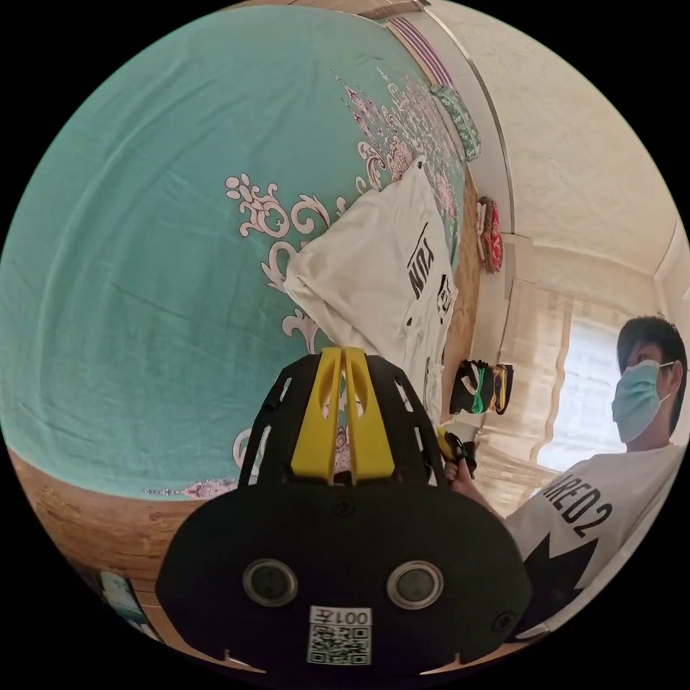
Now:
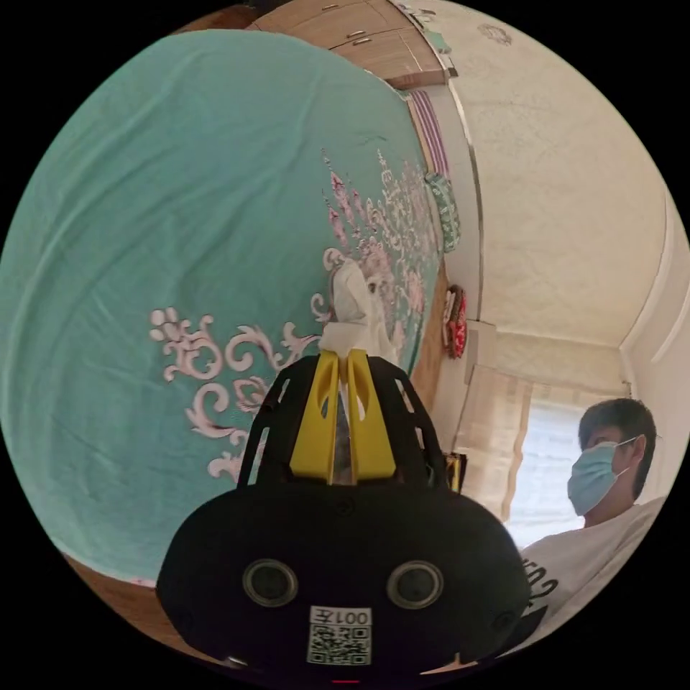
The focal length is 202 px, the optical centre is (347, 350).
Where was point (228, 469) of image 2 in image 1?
[300, 328]
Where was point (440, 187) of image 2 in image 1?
[448, 98]
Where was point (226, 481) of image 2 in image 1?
[297, 341]
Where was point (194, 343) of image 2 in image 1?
[264, 205]
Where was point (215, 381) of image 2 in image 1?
[285, 240]
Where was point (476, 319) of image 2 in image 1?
[511, 232]
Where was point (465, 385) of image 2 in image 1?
[506, 300]
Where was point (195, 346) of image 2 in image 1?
[266, 207]
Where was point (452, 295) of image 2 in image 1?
[483, 207]
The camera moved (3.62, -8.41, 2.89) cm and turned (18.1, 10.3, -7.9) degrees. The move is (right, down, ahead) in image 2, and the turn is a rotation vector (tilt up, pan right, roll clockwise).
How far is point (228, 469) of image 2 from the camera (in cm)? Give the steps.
Match in image 1: (300, 328)
Lens distortion: too large to triangulate
Depth by eye ≈ 15.7 cm
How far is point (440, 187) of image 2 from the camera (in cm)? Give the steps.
Match in image 1: (448, 98)
Lens distortion: too large to triangulate
Depth by eye ≈ 82.3 cm
